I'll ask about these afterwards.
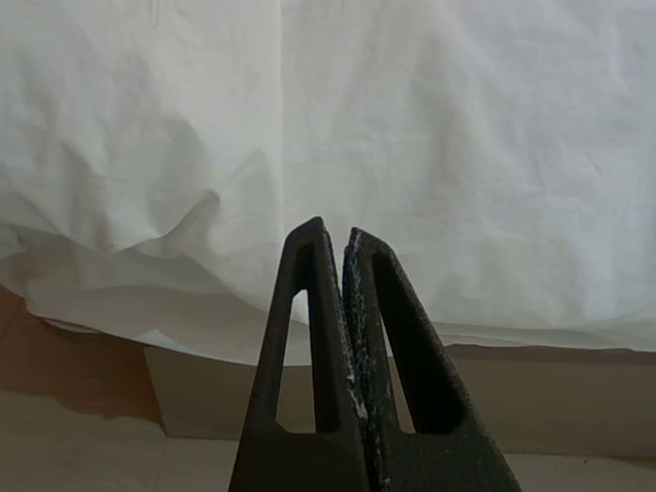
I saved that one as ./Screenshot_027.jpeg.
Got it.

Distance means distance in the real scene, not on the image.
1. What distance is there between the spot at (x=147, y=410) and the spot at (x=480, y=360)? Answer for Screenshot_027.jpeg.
Somewhere around 0.461 m.
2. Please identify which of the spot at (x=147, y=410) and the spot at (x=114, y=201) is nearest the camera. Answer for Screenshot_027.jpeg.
I'd say the spot at (x=114, y=201).
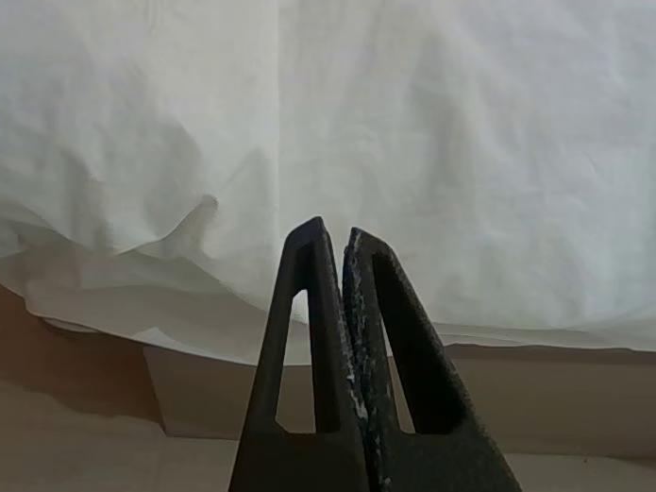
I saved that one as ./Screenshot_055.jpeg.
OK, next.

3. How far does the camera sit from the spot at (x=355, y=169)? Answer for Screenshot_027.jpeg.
I'd say 0.393 m.
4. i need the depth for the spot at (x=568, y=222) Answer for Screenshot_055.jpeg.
Around 0.396 m.
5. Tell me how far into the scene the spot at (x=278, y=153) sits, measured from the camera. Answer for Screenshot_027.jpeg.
I'd say 0.372 m.
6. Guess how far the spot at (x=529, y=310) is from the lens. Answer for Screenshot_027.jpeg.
0.417 m from the camera.
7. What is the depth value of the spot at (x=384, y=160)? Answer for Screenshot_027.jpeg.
Approximately 0.393 m.
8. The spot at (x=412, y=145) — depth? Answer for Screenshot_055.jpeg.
Roughly 0.391 m.
